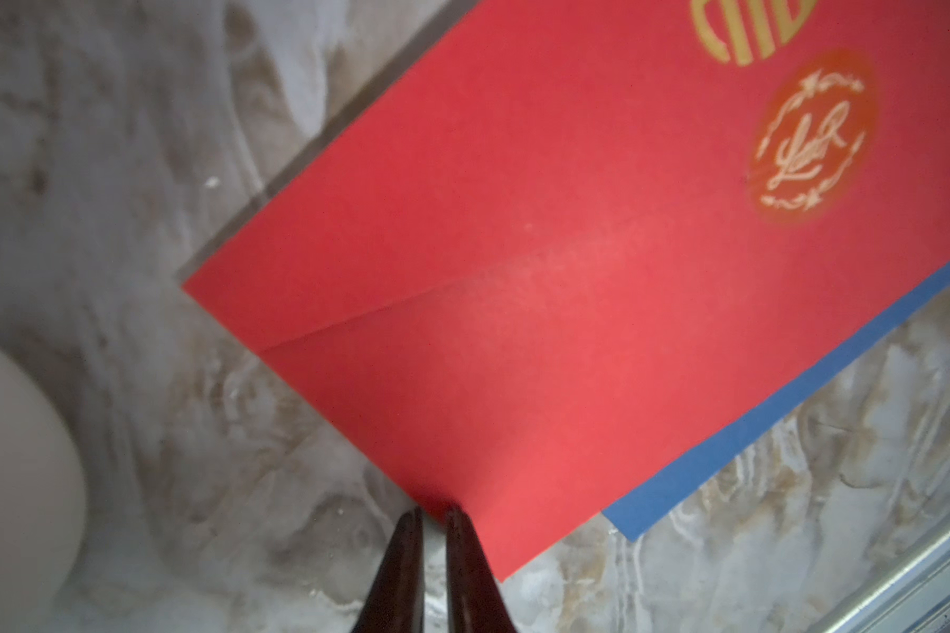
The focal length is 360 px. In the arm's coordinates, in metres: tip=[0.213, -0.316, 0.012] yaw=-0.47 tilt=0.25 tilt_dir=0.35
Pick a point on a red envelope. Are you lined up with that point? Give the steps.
Red envelope: pixel (635, 198)
Spot straight below the gripper: (437, 529)
Gap right in the image ≈ 0.041 m
Gap up in the image ≈ 0.078 m
Image right, in the arm's axes = (cos(yaw), sin(yaw)) = (cos(-0.47), sin(-0.47)) = (0.892, -0.453)
Image up, in the arm's axes = (-sin(yaw), cos(yaw)) = (0.453, 0.892)
Move = gap right × image right + gap up × image up = 0.041 × (0.892, -0.453) + 0.078 × (0.453, 0.892) = (0.072, 0.051) m
New position = tip + move = (0.213, -0.316) + (0.072, 0.051) = (0.285, -0.265) m
Length of the move = √(0.072² + 0.051²) = 0.088 m
Lined up (within 0.02 m)? 0.088 ≥ 0.02, so no
